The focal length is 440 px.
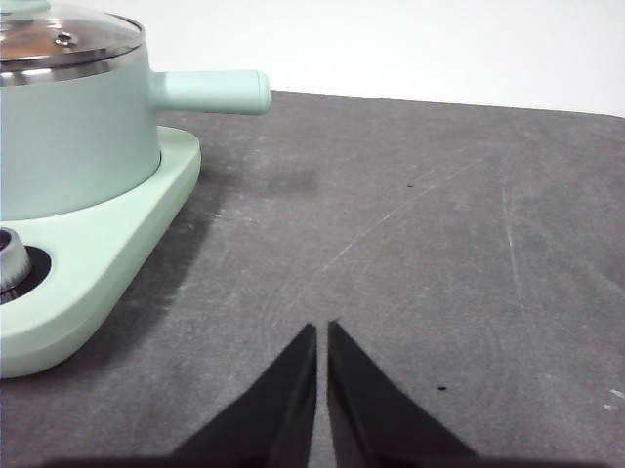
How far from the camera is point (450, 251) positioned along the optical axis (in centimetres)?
36.1

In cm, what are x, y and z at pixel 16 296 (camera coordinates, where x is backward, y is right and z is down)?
(-21.1, -14.5, 3.1)

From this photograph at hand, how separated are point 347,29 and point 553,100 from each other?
0.331 m

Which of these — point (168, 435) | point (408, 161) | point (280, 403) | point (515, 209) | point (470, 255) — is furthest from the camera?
point (408, 161)

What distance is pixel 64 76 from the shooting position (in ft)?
0.786

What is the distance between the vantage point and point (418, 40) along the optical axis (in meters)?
0.648

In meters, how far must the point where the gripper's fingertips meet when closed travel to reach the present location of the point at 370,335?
0.164

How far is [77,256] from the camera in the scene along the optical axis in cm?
24.0

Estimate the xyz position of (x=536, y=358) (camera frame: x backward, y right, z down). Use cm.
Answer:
(-27.2, 13.3, 7.7)

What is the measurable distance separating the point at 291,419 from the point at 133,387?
0.636 feet

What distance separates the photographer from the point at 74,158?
26.2cm

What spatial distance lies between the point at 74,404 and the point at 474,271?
276 mm

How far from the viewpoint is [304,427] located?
3.72 inches

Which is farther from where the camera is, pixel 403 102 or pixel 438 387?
pixel 403 102

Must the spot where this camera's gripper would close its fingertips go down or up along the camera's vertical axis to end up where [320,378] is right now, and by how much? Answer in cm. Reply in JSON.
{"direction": "down", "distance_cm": 5.3}

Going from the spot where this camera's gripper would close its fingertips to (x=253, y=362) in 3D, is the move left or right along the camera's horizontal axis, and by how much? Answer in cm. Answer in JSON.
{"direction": "left", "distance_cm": 4.0}

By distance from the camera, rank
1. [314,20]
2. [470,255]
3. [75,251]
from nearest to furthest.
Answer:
1. [75,251]
2. [470,255]
3. [314,20]

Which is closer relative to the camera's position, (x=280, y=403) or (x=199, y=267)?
(x=280, y=403)

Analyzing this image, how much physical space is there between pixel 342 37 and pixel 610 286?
1.642ft

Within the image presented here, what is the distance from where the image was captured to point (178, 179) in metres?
0.327

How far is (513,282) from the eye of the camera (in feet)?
1.089

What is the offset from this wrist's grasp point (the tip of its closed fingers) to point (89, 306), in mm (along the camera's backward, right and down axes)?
(-100, -117, 8)

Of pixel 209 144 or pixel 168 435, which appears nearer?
pixel 168 435

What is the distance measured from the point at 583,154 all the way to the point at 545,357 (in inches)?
14.76

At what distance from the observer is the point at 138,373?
24.6 cm

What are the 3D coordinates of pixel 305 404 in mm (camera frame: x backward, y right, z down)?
(-94, -3, 36)

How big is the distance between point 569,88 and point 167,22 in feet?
2.006
